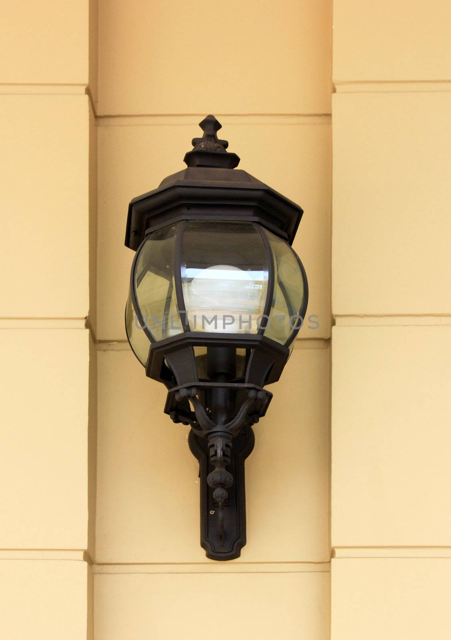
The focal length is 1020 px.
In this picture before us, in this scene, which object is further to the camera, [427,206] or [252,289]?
[427,206]

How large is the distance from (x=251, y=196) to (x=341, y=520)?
91 centimetres

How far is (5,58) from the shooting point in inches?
122

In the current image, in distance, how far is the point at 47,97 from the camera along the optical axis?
307 cm

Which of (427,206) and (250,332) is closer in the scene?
(250,332)

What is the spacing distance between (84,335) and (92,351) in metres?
0.07

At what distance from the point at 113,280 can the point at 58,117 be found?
514 millimetres

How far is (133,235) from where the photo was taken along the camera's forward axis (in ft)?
8.93

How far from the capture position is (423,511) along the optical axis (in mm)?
2756

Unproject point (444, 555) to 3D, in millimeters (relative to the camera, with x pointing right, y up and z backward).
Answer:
(585, -629, -2719)

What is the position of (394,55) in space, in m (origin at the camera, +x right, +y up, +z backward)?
(0.52, 0.81, -3.13)

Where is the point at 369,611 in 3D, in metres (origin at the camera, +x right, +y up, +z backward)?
(0.38, -0.77, -2.69)

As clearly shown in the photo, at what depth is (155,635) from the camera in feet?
9.06

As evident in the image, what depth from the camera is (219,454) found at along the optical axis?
7.90ft

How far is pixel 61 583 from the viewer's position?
8.82 feet

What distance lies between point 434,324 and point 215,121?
85cm

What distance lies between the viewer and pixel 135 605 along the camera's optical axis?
2789 millimetres

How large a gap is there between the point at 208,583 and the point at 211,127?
1.23m

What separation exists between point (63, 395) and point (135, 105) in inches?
38.6

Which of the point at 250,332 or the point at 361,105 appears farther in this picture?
the point at 361,105

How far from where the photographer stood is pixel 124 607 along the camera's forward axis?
9.16ft
